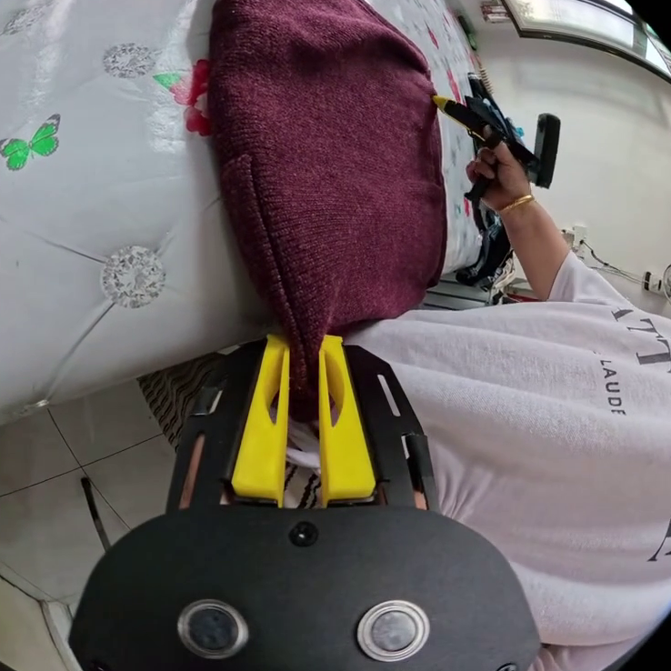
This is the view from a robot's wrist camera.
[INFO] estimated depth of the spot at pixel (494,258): 100.7 centimeters
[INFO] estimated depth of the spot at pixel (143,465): 84.3 centimeters
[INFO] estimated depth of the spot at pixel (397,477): 6.6 centimeters
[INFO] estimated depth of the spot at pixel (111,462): 72.4 centimeters
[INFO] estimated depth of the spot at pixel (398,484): 6.4 centimeters
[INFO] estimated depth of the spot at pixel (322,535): 4.6 centimeters
